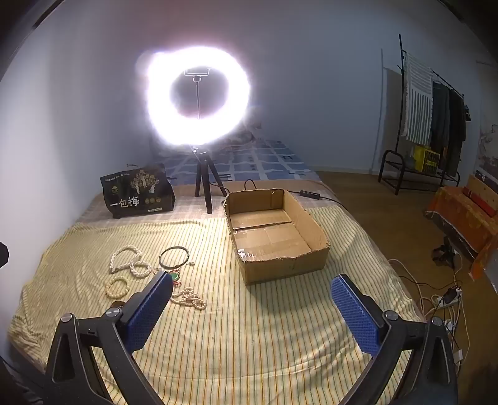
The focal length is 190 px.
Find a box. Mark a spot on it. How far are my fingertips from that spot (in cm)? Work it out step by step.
Where the fingertips would meet: at (252, 269), depth ≈ 12.9 cm
Box: at (277, 241), depth ≈ 43.0 cm
Forward = object depth − fingertip depth = 43.0 − 12.9 = 30.1 cm
Right of the fingertips ≈ 6.0 cm
Down from the fingertips ≈ 2.0 cm
Straight-line distance = √(forward² + right² + down²) = √(30.1² + 6.0² + 2.0²) = 30.8 cm
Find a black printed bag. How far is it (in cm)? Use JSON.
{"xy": [137, 192], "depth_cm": 51.9}
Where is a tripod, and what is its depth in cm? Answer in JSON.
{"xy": [204, 162], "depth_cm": 53.8}
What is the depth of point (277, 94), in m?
1.49
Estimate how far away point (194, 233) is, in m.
0.46
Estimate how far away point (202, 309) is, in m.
0.29
